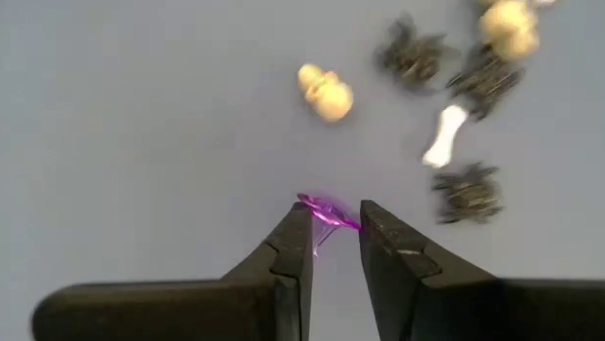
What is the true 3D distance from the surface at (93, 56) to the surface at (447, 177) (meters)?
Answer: around 0.156 meters
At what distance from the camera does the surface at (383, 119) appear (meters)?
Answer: around 0.135 meters
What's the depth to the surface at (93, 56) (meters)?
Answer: around 0.127 meters
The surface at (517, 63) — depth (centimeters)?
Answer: around 13.6 centimeters
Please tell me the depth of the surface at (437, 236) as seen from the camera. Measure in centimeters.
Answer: around 13.9 centimeters
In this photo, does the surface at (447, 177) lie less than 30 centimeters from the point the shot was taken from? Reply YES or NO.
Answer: YES
